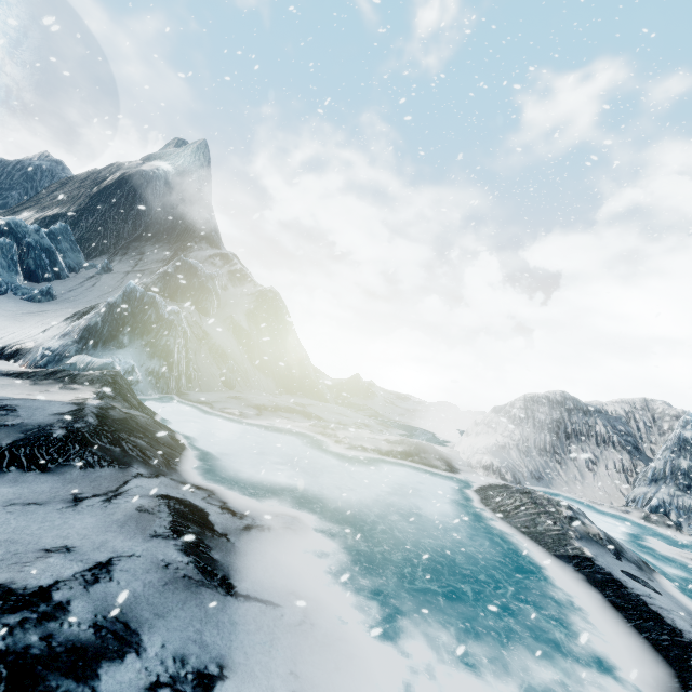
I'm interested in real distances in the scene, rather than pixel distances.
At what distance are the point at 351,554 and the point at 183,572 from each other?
3.33m

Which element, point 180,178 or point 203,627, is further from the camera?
point 180,178

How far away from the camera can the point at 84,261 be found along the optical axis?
3419 centimetres

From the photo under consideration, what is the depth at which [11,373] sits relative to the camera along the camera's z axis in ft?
40.9

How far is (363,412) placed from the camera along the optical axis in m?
33.6

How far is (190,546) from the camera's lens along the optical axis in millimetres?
4938

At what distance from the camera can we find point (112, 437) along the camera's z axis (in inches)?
305

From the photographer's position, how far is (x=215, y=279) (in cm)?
3234

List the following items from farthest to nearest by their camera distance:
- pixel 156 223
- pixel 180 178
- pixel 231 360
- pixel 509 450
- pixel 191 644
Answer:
pixel 180 178 → pixel 156 223 → pixel 231 360 → pixel 509 450 → pixel 191 644

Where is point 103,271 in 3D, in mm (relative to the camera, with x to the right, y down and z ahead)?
(-23217, -7084, 33094)

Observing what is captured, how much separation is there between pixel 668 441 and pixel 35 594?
24872 millimetres

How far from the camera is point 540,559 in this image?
8.05 m

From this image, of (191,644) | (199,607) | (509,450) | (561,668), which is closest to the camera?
(191,644)

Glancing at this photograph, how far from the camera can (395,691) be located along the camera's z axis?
3.78 metres

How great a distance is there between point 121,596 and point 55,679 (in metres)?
1.01

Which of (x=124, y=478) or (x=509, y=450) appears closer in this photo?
(x=124, y=478)

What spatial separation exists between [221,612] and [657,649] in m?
6.50

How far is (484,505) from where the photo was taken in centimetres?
1112

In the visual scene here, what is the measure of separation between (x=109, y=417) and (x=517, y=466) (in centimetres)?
1732

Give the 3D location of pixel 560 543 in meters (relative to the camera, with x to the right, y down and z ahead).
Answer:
(5.34, 4.91, 8.60)

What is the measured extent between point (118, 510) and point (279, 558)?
2615 millimetres

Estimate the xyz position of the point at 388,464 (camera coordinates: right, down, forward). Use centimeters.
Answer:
(183, 507, 1482)

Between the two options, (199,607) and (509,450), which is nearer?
(199,607)
